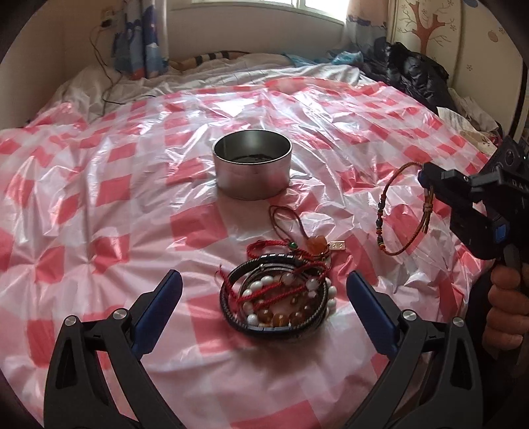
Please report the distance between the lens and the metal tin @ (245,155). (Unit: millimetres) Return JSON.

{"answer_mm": 272}

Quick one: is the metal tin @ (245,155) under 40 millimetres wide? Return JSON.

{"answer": false}

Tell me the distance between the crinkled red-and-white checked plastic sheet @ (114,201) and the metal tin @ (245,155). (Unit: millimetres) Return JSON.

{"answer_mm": 193}

